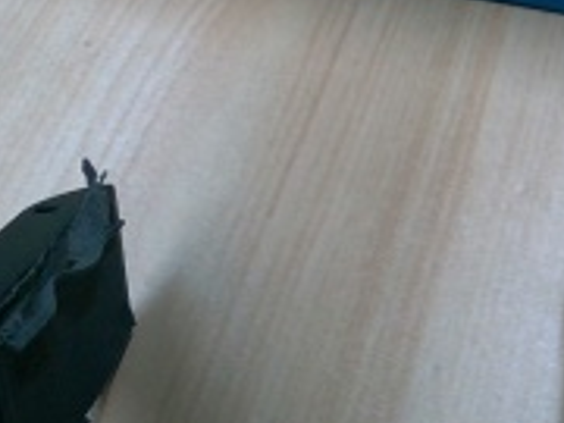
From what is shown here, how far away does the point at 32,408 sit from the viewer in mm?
68

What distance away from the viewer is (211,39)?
0.416ft

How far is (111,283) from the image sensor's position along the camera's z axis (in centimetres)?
8.5

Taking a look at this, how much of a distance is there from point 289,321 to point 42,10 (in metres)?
0.077

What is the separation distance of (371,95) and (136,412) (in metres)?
0.065

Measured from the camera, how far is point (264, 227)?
10.9 cm

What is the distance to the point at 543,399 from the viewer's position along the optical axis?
0.094 metres

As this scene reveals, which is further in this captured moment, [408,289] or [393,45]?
[393,45]

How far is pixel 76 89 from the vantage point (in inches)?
4.87

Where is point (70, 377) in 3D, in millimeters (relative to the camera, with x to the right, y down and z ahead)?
(-23, 18, 75)

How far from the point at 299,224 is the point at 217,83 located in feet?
0.102

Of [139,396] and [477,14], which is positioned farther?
[477,14]

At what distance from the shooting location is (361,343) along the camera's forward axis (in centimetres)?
10.0

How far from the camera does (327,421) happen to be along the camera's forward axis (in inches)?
3.75

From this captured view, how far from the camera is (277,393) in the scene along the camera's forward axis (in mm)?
97

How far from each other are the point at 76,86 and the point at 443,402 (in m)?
0.082

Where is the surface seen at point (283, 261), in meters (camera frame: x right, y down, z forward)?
(0.000, 0.008, 0.107)

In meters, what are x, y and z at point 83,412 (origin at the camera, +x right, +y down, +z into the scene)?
(-0.022, 0.023, 0.077)

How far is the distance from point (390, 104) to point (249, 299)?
0.042 metres

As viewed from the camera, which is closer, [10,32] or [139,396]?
[139,396]

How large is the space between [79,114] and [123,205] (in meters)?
0.020
